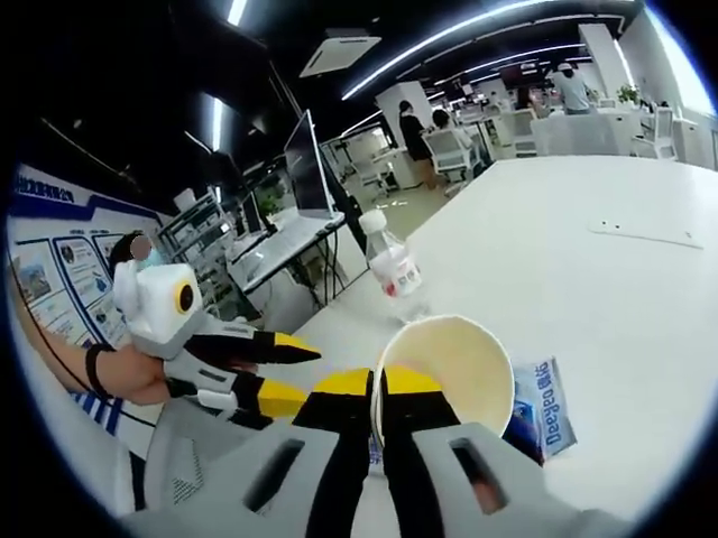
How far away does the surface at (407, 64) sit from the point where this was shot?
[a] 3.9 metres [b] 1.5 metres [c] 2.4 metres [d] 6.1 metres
a
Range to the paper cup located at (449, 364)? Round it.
0.1 metres.
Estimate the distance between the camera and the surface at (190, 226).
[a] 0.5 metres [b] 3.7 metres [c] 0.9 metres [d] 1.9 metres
b
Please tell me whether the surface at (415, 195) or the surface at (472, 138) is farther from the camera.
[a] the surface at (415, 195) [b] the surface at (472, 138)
a
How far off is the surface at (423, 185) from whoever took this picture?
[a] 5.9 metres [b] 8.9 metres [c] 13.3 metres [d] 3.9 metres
d
